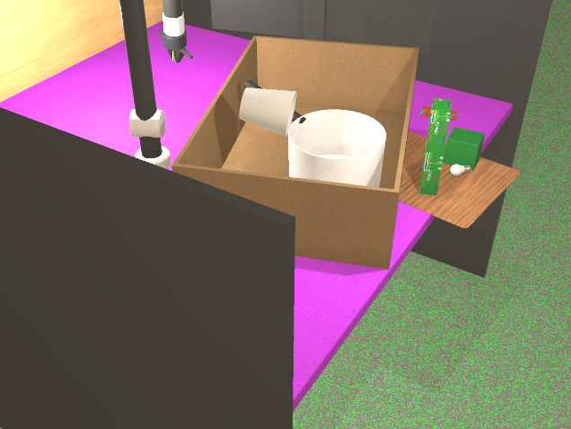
Q1. Determine whether the monitor near (331, 20) or the spot at pixel (150, 63) is closer to the camera.
A1. The spot at pixel (150, 63) is closer to the camera.

Q2. Work out how far the cup near (268, 108) is from the block near (463, 147).
A2. Just about 1.5 ft.

Q3. Camera distance of the cup near (268, 108)?
A3. That's 4.3 ft.

Q4. Between the spot at pixel (394, 203) and the box near (434, 146), what's closest to the camera?
A4. That would be the spot at pixel (394, 203).

Q5. Is the spot at pixel (368, 109) set back farther from the camera than the block near (463, 147)? (Y/N)
A5. Y

